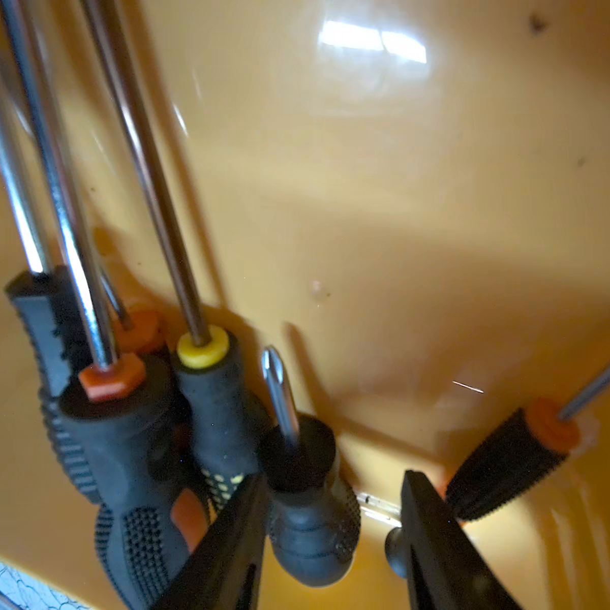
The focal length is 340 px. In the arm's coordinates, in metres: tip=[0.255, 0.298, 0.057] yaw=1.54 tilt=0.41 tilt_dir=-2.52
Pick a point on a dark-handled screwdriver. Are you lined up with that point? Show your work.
Dark-handled screwdriver: pixel (312, 522)
Spot straight below the gripper: (343, 473)
Error right in the image ≈ -0.010 m
Error up in the image ≈ -0.014 m
Image right, in the arm's axes = (cos(yaw), sin(yaw)) = (cos(1.54), sin(1.54)) = (0.031, 1.000)
Image up, in the arm's axes = (-sin(yaw), cos(yaw)) = (-1.000, 0.031)
Move = error right × image right + error up × image up = -0.010 × (0.031, 1.000) + (-0.014) × (-1.000, 0.031) = (0.014, -0.010) m
Target = tip + move = (0.255, 0.298) + (0.014, -0.010) = (0.269, 0.288) m
Distance to move = √(0.014² + (-0.010)²) = 0.017 m
Lined up (within 0.02 m)? 0.017 < 0.02, so yes
